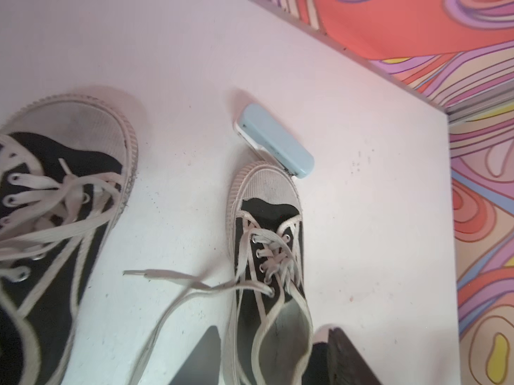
the light blue stapler at (x=274, y=140) along-axis offset from the jaw tips (centimetres): 21.3
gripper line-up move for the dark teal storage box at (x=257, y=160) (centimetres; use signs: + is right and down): not visible
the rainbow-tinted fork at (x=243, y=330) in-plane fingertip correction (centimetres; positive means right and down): rainbow-tinted fork not found
